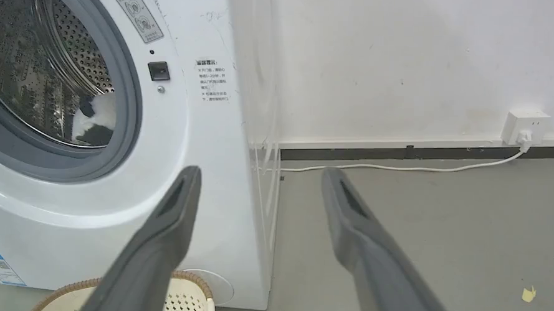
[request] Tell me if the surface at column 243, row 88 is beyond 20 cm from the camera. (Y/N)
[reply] Y
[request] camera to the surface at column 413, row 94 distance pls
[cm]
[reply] ~87.6 cm
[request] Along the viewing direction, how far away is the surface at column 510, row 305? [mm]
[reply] ~589 mm
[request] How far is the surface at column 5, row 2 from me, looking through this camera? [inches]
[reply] ~18.3 in
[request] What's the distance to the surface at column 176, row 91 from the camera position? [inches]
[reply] ~14.1 in
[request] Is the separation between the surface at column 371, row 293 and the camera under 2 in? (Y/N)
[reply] N
